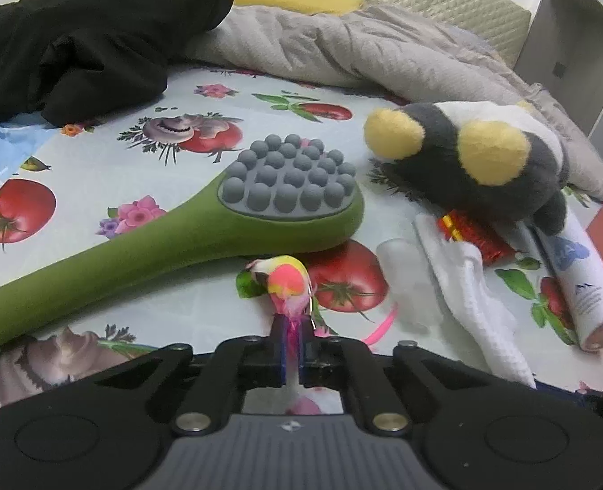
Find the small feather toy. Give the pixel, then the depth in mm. [287, 280], 165 millimeters
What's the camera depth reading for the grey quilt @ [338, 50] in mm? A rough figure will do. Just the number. 463
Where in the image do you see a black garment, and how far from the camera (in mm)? [71, 41], 241 millimeters
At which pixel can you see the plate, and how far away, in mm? no plate visible
